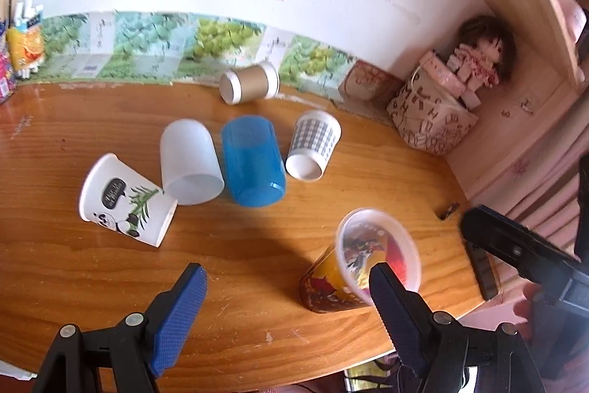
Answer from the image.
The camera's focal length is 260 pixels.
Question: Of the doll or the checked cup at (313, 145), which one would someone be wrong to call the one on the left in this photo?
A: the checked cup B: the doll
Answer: B

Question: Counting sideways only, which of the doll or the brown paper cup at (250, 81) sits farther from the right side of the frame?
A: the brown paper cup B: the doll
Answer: A

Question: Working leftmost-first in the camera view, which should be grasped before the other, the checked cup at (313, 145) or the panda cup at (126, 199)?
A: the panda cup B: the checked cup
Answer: A

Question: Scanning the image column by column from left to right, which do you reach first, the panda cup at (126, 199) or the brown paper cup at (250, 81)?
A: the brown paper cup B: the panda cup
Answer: B

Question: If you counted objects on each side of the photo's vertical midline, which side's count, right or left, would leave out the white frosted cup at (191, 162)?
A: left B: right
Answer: B

